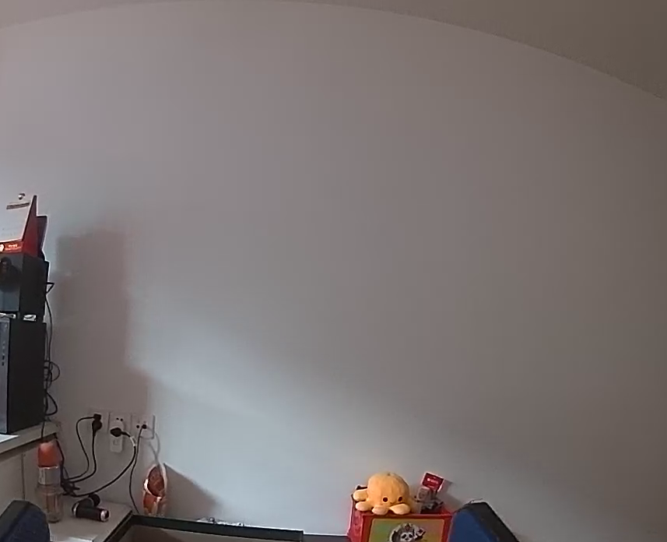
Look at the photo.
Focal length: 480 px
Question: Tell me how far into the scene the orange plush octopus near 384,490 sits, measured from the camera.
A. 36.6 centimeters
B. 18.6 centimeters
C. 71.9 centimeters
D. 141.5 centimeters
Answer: D. 141.5 centimeters

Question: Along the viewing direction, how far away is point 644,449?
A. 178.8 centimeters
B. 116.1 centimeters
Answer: A. 178.8 centimeters

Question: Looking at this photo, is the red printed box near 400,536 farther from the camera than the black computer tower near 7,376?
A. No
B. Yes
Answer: B. Yes

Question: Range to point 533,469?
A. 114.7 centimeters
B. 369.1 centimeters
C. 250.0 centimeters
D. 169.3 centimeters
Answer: D. 169.3 centimeters

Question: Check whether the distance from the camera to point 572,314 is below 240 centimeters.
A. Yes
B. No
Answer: A. Yes

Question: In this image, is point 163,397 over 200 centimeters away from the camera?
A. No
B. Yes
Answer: A. No

